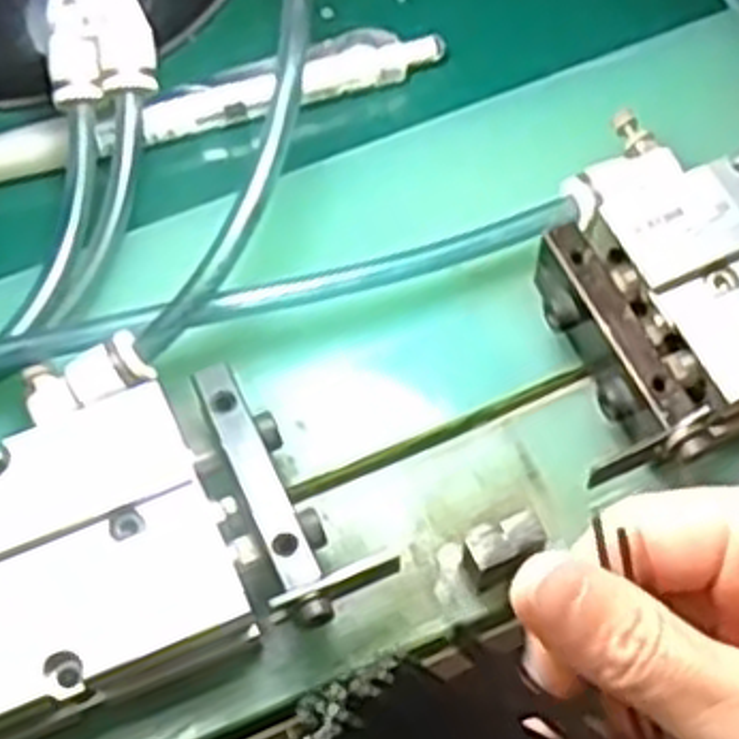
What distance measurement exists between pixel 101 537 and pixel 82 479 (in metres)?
0.01

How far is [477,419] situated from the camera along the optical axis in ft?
0.93

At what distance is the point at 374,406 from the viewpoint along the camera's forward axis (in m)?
0.28

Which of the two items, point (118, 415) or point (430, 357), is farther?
point (430, 357)

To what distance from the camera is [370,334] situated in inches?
11.51

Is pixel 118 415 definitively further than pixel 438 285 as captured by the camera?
No

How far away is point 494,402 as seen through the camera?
284 mm

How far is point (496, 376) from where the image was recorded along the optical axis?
286mm

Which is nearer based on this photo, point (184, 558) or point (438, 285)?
point (184, 558)

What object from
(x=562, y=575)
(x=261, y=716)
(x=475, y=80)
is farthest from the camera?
(x=475, y=80)

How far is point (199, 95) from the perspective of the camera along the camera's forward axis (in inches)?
12.74

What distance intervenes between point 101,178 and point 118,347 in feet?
0.17

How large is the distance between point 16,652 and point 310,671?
58 millimetres

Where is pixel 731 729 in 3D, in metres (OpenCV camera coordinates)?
(0.063, 0.062, 0.213)

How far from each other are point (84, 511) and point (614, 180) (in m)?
0.14

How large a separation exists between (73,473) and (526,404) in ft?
0.32

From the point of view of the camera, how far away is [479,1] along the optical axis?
13.82 inches

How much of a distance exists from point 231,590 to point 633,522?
7.8cm

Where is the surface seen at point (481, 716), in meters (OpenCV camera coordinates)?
(0.022, 0.067, 0.239)

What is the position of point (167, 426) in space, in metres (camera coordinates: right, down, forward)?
(-0.041, 0.012, 0.258)

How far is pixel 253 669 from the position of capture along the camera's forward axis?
0.835ft

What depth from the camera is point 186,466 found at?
0.25m

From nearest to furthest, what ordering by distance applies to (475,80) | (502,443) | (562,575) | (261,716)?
(562,575) → (261,716) → (502,443) → (475,80)
